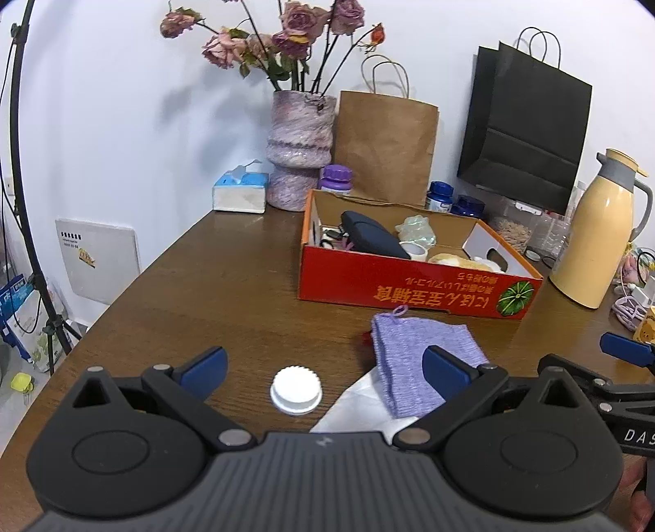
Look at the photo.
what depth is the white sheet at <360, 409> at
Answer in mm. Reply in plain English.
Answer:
It's roughly 216 mm from the lens.
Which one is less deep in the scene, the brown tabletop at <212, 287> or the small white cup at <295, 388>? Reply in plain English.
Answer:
That's the small white cup.
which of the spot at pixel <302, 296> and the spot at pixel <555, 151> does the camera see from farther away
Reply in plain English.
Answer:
The spot at pixel <555, 151>, by depth.
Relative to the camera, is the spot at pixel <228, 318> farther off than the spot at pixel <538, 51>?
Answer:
no
